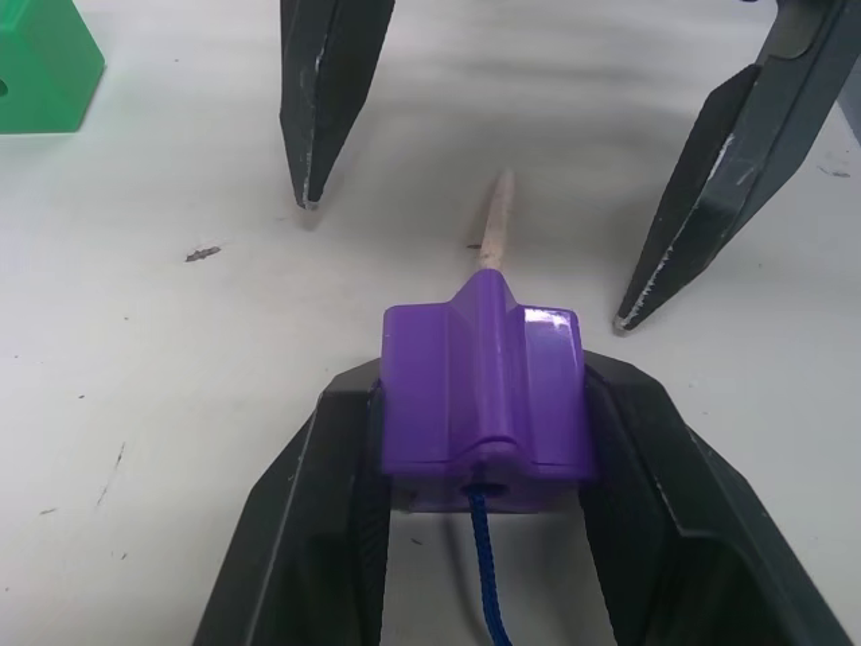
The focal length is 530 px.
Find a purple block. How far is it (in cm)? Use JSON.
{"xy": [482, 370], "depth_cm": 7.3}
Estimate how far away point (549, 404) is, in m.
0.077
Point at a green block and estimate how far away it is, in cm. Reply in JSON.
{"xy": [51, 61], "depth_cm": 12.6}
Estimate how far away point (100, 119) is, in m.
0.141
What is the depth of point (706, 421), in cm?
10.1
